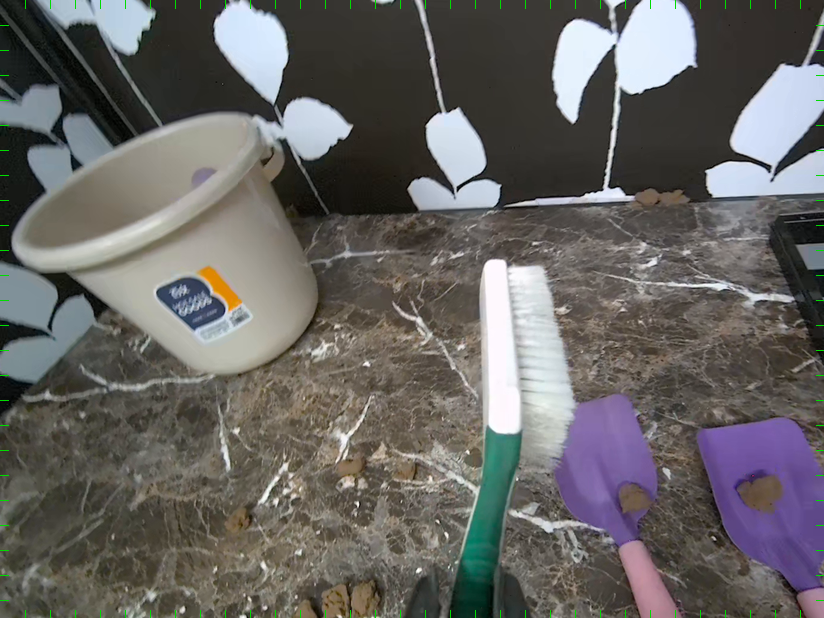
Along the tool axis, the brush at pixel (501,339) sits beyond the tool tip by 6.5 centimeters.
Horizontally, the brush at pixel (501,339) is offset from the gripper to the right.
